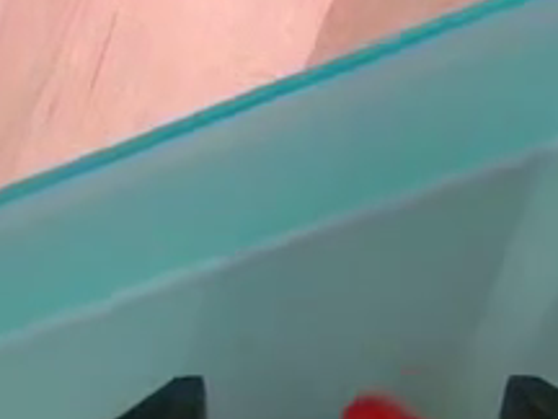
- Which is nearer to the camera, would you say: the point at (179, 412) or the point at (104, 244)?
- The point at (179, 412)
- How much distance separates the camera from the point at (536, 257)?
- 14.8cm
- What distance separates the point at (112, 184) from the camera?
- 14.2cm
